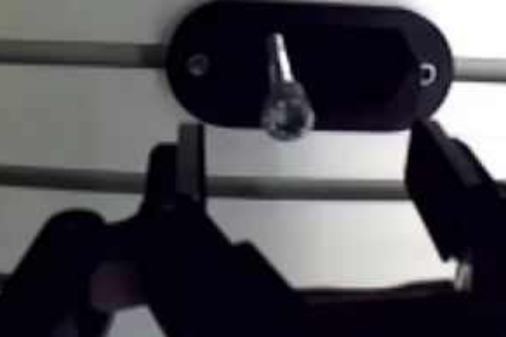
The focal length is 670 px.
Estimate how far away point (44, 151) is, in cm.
25.1
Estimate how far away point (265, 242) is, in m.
0.259
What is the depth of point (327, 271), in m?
0.262
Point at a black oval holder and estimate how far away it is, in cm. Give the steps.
Position in the image: (371, 70)
Edges: (164, 65), (454, 77)
Apparent span = sqrt((454 - 164)^2 + (77 - 65)^2) = 290 px
True span ≈ 10.5 cm
Distance from the camera = focal length * true span / apparent span = 670 * 10.5 / 290 = 24.3 cm
